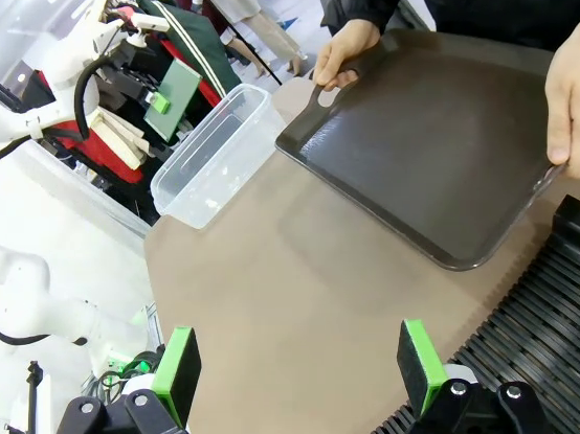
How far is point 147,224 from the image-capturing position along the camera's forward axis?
242.5cm

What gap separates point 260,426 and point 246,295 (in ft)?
0.710

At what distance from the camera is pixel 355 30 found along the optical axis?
0.556 meters

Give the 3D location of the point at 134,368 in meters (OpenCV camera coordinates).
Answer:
(-0.394, 0.381, 0.850)

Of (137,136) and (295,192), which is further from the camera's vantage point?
(137,136)

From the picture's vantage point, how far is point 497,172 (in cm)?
33.6

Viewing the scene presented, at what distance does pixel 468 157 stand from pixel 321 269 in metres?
0.251

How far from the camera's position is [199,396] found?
52.4 centimetres

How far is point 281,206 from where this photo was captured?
2.188ft

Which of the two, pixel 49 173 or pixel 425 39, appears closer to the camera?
pixel 425 39

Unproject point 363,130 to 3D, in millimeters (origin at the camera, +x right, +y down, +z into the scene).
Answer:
(103, -122, 516)

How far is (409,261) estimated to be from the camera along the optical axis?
0.436m

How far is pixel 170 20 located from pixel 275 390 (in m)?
1.677

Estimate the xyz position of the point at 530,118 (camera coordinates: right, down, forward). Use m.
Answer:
(0.255, -0.106, 0.337)

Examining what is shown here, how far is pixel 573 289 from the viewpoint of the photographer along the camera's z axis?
10.79 inches

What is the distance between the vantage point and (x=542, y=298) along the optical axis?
0.954 feet

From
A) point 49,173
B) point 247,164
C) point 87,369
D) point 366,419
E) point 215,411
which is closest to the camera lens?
point 366,419

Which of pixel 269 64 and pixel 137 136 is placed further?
pixel 269 64

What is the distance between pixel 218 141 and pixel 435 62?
563 millimetres

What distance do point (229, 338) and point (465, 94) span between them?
0.480m

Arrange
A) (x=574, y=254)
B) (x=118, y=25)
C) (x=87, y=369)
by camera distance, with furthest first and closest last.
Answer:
(x=87, y=369)
(x=118, y=25)
(x=574, y=254)

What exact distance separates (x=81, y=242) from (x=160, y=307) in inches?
50.69

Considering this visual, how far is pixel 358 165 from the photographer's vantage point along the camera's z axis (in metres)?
0.485
